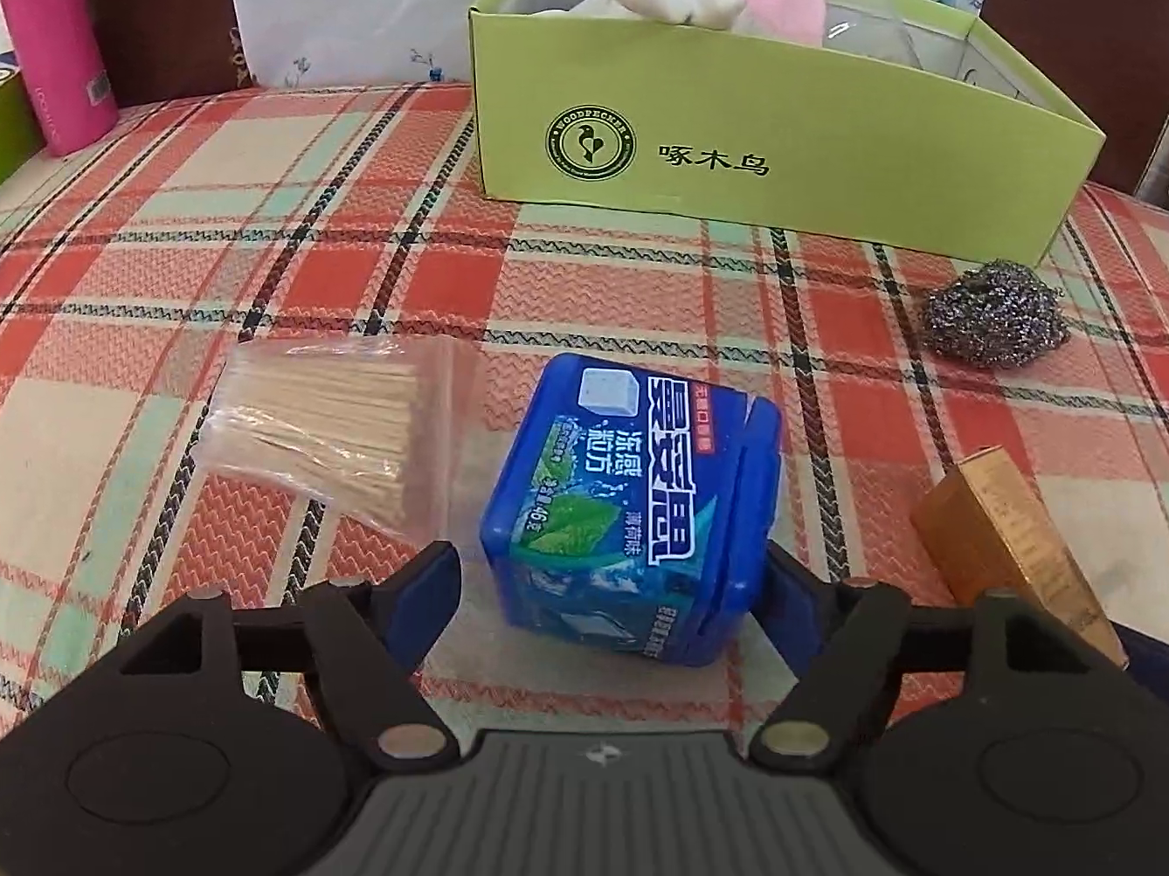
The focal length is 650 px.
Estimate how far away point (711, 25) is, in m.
0.206
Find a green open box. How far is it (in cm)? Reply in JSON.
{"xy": [769, 151], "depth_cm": 24.6}
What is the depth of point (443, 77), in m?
0.380
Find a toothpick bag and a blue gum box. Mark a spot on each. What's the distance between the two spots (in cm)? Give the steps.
Toothpick bag: at (321, 431), depth ≈ 17.8 cm
Blue gum box: at (637, 500), depth ≈ 12.4 cm
Difference across the image ≈ 8.9 cm
Depth difference = 17.8 - 12.4 = 5.4 cm
Distance = sqrt(difference across the image^2 + depth difference^2) = sqrt(8.9^2 + 5.4^2) = 10.4 cm
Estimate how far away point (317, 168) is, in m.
0.289
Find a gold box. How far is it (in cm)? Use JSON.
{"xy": [1013, 537], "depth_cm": 15.0}
